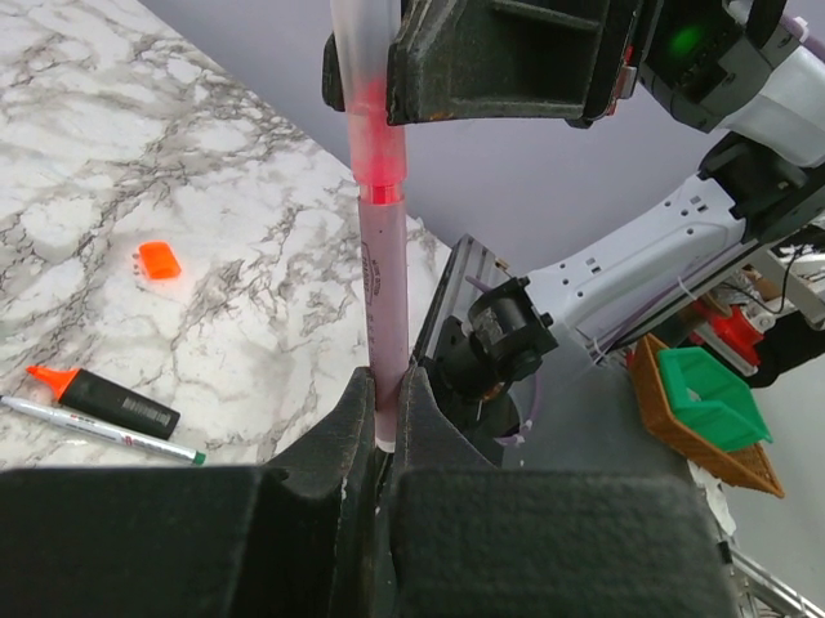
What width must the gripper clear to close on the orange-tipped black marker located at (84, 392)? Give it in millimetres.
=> 24 millimetres
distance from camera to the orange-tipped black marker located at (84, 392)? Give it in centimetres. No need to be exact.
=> 34 centimetres
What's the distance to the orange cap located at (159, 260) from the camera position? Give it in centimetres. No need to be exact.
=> 44 centimetres
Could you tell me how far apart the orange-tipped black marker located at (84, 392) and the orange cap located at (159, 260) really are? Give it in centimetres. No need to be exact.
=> 15 centimetres
